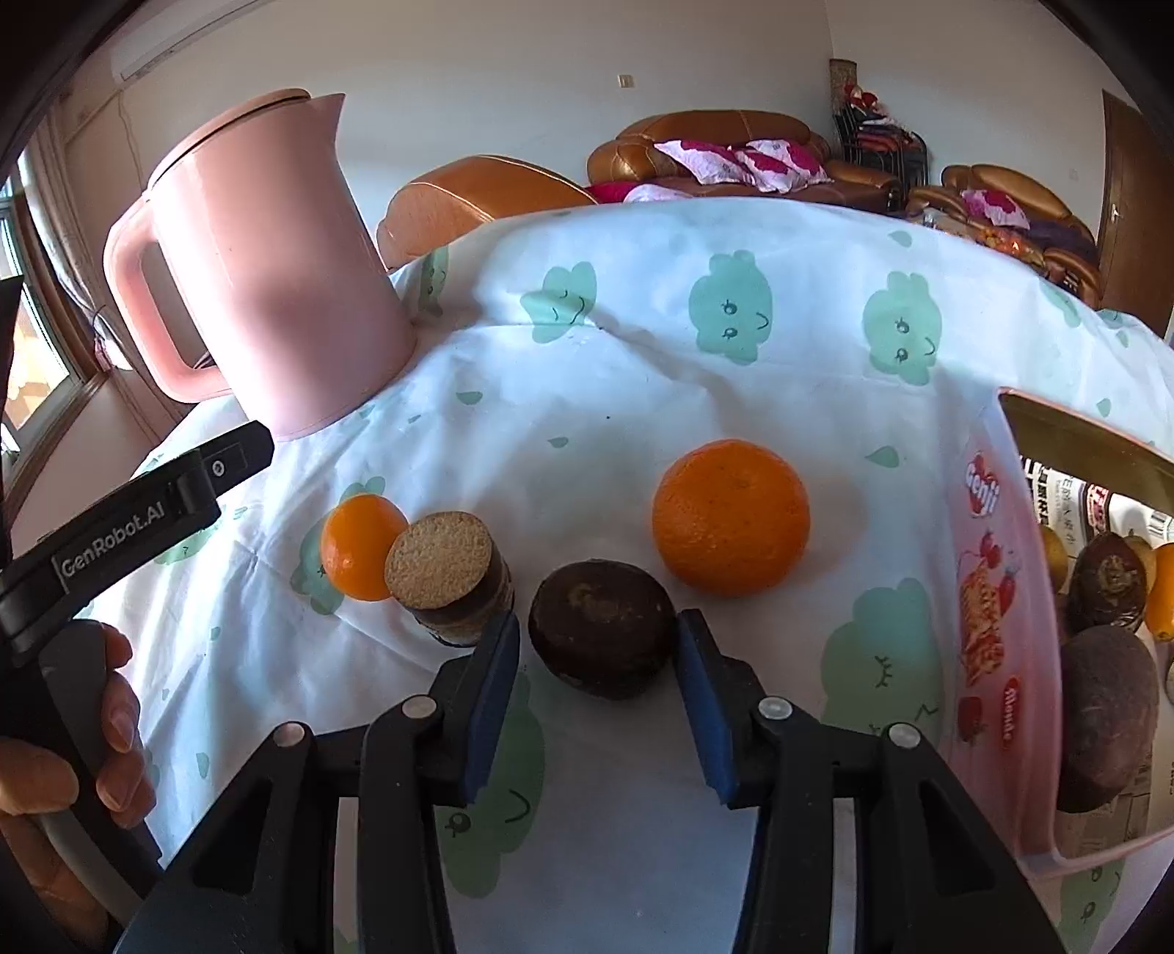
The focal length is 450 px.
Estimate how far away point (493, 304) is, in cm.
25.5
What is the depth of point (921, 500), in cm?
13.1
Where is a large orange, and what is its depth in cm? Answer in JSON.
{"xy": [731, 514], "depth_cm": 11.3}
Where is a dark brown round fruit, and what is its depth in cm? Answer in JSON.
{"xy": [602, 628], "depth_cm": 10.8}
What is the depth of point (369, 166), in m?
1.425
